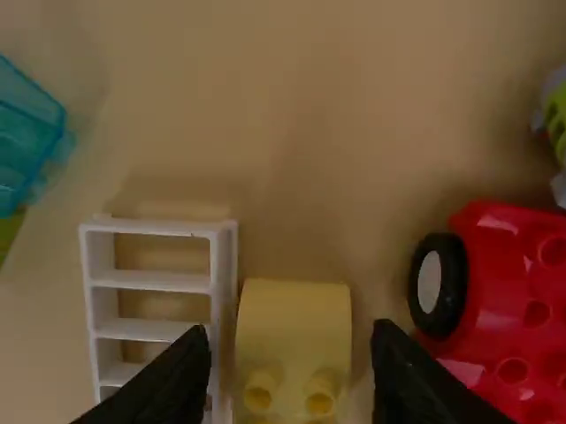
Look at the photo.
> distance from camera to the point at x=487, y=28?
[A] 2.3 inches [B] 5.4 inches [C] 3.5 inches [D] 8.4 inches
C
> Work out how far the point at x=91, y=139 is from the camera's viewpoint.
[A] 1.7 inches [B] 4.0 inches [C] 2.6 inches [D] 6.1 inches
B
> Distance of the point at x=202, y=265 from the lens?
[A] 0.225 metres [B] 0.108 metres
B
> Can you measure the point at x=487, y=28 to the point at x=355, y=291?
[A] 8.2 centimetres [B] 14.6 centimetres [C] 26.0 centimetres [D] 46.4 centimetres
A
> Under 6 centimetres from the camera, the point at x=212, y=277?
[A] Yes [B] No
B
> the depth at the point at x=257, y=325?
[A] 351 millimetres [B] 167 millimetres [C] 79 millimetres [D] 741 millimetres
C
